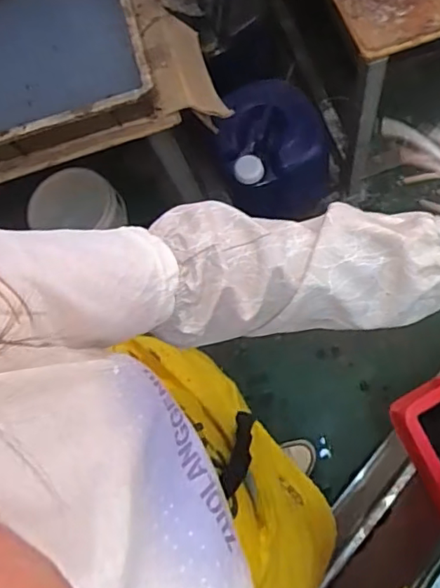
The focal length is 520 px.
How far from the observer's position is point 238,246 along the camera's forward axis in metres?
0.416

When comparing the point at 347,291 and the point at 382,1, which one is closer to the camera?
the point at 347,291

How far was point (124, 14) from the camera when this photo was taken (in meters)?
0.752

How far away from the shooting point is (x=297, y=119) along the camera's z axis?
1.242 m

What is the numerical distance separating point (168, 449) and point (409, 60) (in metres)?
1.437

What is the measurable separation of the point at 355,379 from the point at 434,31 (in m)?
0.895

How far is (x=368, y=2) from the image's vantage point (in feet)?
2.574

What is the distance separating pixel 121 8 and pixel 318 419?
108.9cm

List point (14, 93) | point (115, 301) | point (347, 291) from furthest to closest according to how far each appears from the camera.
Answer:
point (14, 93), point (347, 291), point (115, 301)

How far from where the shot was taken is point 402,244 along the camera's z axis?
0.403 metres

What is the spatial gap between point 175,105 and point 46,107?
187 mm

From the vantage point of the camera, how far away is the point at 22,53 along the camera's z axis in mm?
799

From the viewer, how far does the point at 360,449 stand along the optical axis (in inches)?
56.96

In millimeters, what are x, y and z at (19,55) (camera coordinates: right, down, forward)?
(-318, -378, 798)

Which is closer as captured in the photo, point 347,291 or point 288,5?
point 347,291

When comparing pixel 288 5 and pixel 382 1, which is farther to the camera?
pixel 288 5

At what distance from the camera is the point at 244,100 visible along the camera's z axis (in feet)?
4.184

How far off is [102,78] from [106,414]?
589 millimetres

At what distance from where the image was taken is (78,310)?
1.070ft

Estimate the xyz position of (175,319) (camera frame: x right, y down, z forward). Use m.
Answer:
(-0.030, 0.012, 0.403)

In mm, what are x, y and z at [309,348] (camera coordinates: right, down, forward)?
(239, 124, 1425)

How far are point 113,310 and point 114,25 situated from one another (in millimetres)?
606

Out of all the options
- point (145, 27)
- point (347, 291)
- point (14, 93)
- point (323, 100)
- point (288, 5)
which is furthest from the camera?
point (288, 5)
